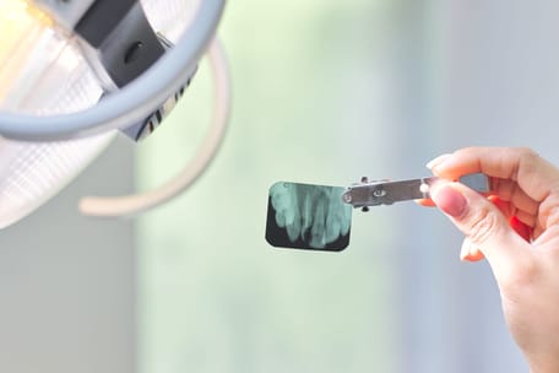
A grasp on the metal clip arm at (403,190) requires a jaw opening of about 0.9 centimeters.
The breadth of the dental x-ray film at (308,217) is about 4.0 centimeters.
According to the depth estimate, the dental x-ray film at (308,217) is 44.1 centimeters from the camera.
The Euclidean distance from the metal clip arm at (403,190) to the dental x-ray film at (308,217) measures 4.9 centimeters.
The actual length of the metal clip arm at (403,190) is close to 7.0 centimeters.
